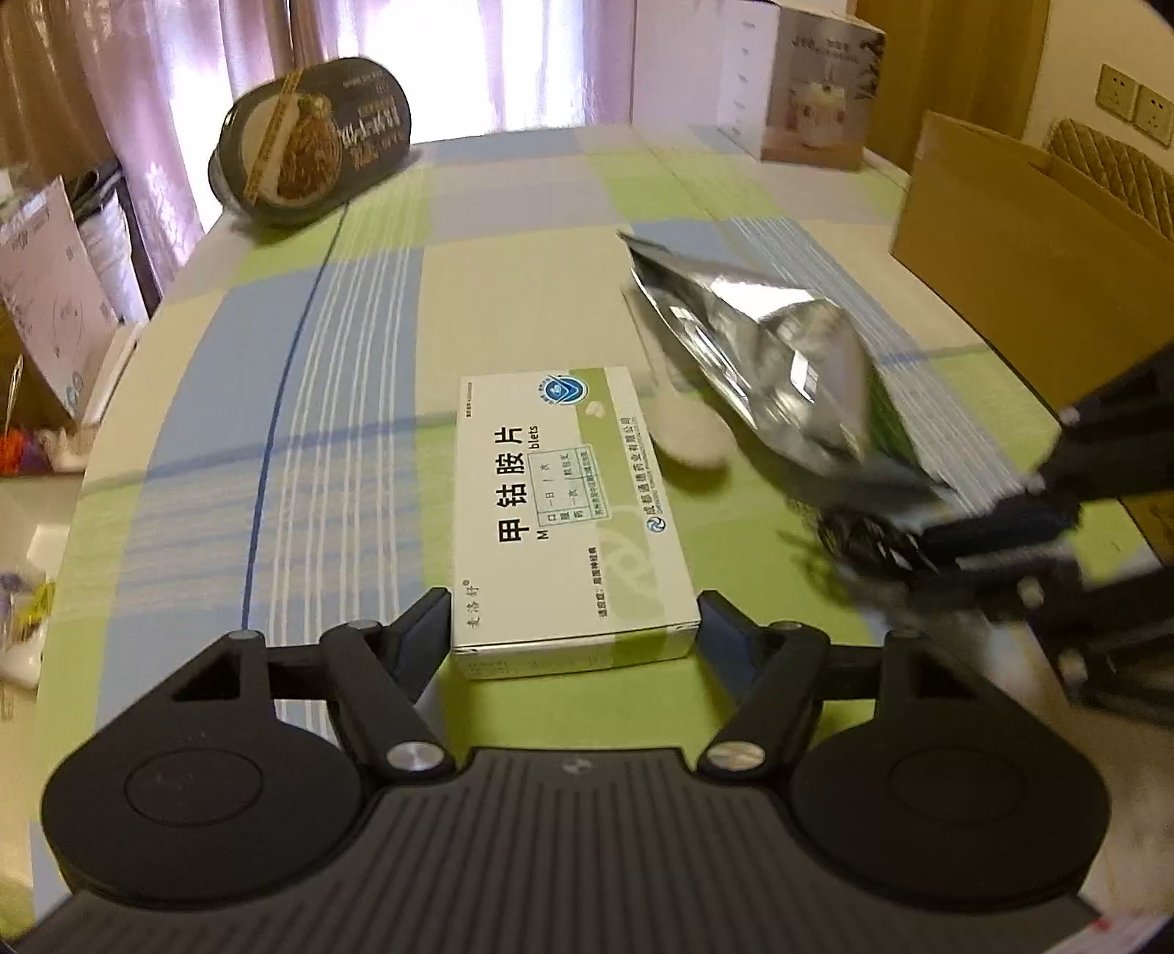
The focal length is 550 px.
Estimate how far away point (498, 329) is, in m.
0.277
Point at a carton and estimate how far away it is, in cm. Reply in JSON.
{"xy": [822, 81], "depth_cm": 41.0}
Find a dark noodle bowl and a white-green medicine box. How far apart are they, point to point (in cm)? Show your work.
Dark noodle bowl: at (312, 140), depth ≈ 34.1 cm
White-green medicine box: at (569, 514), depth ≈ 16.5 cm
Gap across the image ≈ 34.4 cm
Depth gap = 34.1 - 16.5 = 17.6 cm
Total distance = sqrt(gap across the image^2 + depth gap^2) = sqrt(34.4^2 + 17.6^2) = 38.6 cm
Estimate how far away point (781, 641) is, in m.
0.097
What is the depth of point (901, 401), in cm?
25.1
